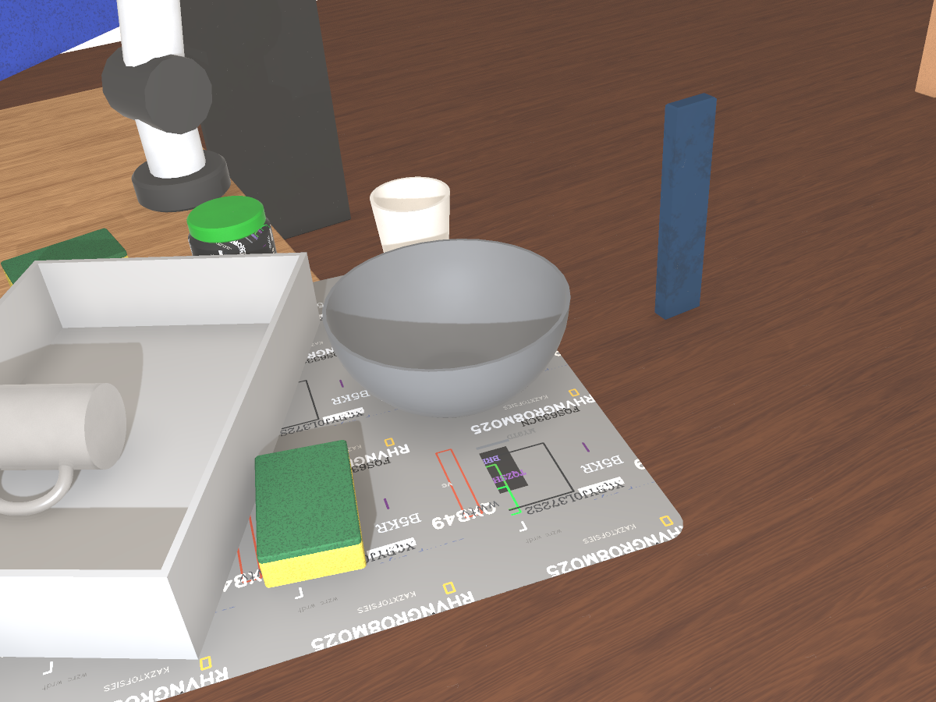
**Question:** which is nearer, the point at (831, 349) or the sponge near (306, 514)
**Answer:** sponge near (306, 514)

**Question:** What depth does the camera see the bowl near (448, 324) at, in centimetres? Just the number.
**Answer:** 83.0

**Question:** How far into the scene is the point at (45, 579), counting from the camera, in centimetres? Just the number.
**Answer:** 53.8

**Question:** the point at (454, 26) vs the point at (681, 215), which is further away
**Answer:** point at (454, 26)

